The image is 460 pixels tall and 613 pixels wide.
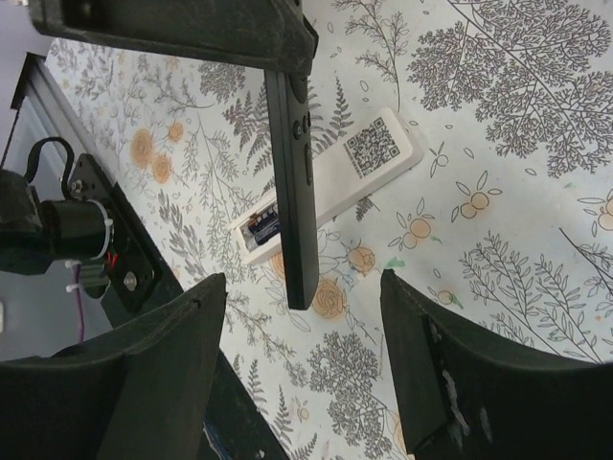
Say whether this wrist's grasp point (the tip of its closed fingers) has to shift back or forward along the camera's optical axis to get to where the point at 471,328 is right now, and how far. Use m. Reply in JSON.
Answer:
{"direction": "back", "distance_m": 0.058}

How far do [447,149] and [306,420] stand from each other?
21.2 centimetres

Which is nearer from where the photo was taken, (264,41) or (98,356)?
(98,356)

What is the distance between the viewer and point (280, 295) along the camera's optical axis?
28.8 cm

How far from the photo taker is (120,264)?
40.3 cm

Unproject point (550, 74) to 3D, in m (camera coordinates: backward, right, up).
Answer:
(-0.188, 0.123, 0.081)

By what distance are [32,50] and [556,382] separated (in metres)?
0.678

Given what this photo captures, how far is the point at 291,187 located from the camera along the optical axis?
0.523 ft

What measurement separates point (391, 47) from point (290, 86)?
0.400 ft

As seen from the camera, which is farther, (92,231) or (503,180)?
(92,231)

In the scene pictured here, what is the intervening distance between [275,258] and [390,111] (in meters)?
0.137

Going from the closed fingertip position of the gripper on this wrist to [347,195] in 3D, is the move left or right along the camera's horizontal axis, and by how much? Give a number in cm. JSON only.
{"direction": "right", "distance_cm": 2.6}

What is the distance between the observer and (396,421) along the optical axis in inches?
9.37

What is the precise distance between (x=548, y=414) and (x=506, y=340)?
36 millimetres

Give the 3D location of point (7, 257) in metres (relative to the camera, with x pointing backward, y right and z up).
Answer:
(-0.316, -0.255, -0.020)

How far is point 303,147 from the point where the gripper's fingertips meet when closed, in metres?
0.058

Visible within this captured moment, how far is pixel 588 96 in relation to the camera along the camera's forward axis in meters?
0.179

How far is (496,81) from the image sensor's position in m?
0.201

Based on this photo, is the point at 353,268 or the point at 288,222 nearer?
the point at 288,222

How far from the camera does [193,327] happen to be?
0.344ft

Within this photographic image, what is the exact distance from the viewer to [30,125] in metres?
0.540

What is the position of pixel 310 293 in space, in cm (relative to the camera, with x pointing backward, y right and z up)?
(-19.3, 0.2, -3.0)

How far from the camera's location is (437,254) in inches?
8.72

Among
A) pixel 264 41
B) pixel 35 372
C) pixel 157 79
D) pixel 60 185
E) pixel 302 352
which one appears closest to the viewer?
pixel 35 372

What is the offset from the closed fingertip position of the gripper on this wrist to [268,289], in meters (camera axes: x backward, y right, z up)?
(-0.145, -0.028, -0.024)

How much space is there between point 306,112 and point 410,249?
0.368ft

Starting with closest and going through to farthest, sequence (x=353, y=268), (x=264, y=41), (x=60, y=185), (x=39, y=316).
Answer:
(x=264, y=41), (x=353, y=268), (x=60, y=185), (x=39, y=316)
